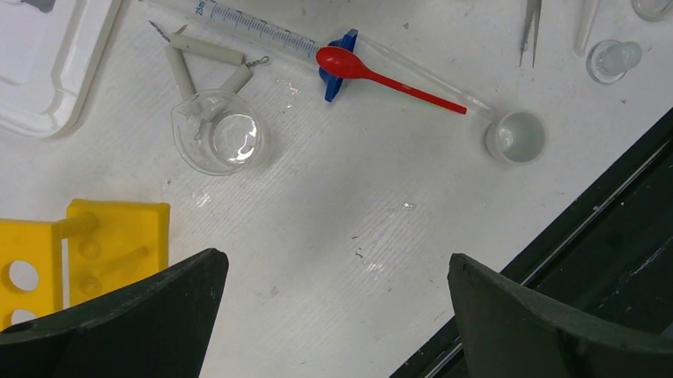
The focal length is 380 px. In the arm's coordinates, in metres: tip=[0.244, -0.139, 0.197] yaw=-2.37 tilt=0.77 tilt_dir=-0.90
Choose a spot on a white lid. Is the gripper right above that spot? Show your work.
White lid: pixel (40, 48)
Spot straight below the gripper: (324, 208)
Gap right in the picture ≈ -0.222 m
Gap up in the picture ≈ 0.127 m
Picture right, in the arm's axes = (cos(yaw), sin(yaw)) = (cos(-2.37), sin(-2.37)) = (-0.717, -0.697)
Picture up, in the arm's axes = (-sin(yaw), cos(yaw)) = (0.697, -0.717)
Move = gap right × picture right + gap up × picture up = -0.222 × (-0.717, -0.697) + 0.127 × (0.697, -0.717) = (0.248, 0.064) m
Target = tip + move = (0.244, -0.139) + (0.248, 0.064) = (0.492, -0.075) m
Distance to move = √(0.248² + 0.064²) = 0.256 m
Lined up (within 0.02 m)? 0.256 ≥ 0.02, so no
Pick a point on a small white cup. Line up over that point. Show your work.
Small white cup: pixel (517, 132)
Spot straight below the gripper: (324, 208)
Gap right in the picture ≈ 0.167 m
Gap up in the picture ≈ 0.067 m
Picture right, in the arm's axes = (cos(yaw), sin(yaw)) = (cos(-2.37), sin(-2.37)) = (-0.717, -0.697)
Picture up, in the arm's axes = (-sin(yaw), cos(yaw)) = (0.697, -0.717)
Move = gap right × picture right + gap up × picture up = 0.167 × (-0.717, -0.697) + 0.067 × (0.697, -0.717) = (-0.073, -0.164) m
Target = tip + move = (0.244, -0.139) + (-0.073, -0.164) = (0.171, -0.303) m
Distance to move = √((-0.073)² + (-0.164)²) = 0.180 m
Lined up already (within 0.02 m)? 0.180 ≥ 0.02, so no
